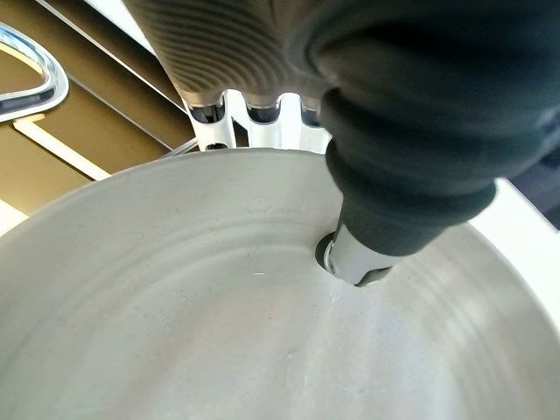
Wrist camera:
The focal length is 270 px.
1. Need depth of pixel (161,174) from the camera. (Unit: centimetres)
The depth is 11.7 cm.
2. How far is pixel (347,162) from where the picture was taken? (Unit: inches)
Close to 2.5 in.
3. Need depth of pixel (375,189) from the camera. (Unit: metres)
The camera is 0.062 m from pixel (375,189).
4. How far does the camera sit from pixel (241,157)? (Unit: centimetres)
Close to 12.3 cm.
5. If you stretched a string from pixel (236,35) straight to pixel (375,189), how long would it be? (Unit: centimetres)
Around 4.8 cm.
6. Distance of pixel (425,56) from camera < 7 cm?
yep
